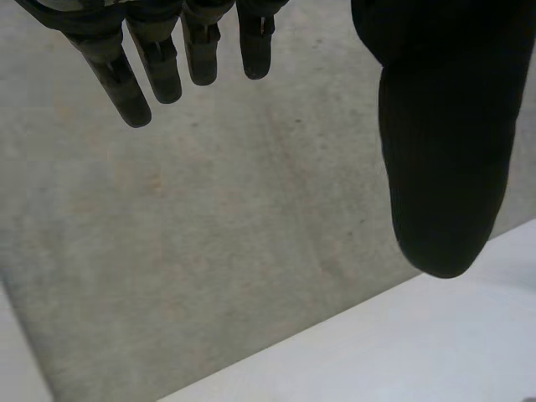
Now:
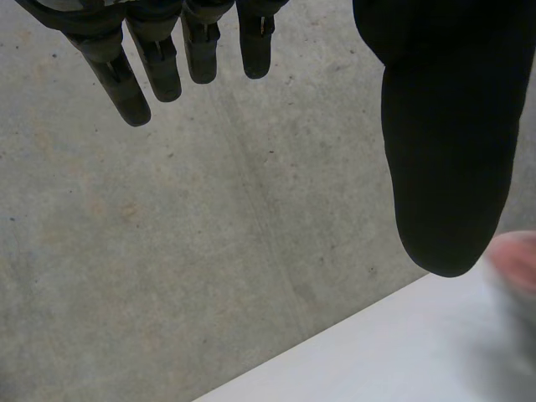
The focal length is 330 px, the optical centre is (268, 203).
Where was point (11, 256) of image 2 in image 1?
[42, 225]
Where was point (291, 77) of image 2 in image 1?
[319, 40]
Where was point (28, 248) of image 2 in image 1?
[57, 217]
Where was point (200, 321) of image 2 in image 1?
[225, 293]
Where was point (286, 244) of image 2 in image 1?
[313, 217]
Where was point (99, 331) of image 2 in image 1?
[126, 300]
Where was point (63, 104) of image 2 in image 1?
[87, 73]
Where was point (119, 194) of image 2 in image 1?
[143, 165]
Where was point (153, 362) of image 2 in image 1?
[179, 332]
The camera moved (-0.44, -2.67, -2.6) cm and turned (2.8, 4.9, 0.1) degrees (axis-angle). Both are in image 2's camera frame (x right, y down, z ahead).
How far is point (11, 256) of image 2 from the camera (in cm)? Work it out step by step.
Match in image 1: (42, 225)
Lens distortion: small
With the camera's turn undone = (42, 225) rotated by (-2.8, -4.9, -0.1) degrees = (-3, 244)
Shift in x = -3 - 11 = -14 px
Pixels from centre = -3 - 268 = -271 px
Depth = (focal length * move right - pixels from centre * move ahead) / shift = (330 * (-0.44) - (-271) * (-2.6)) / (-14) = (-145.2 - 704.6) / (-14) = -849.8 / (-14) = 60.7 cm
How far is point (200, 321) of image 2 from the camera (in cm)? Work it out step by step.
Match in image 1: (225, 293)
Lens distortion: small
With the camera's turn undone = (225, 293) rotated by (-2.8, -4.9, -0.1) degrees = (195, 312)
Shift in y = 312 - 321 = -9 px, too small to triangulate
Depth by eye: about 68.4 cm
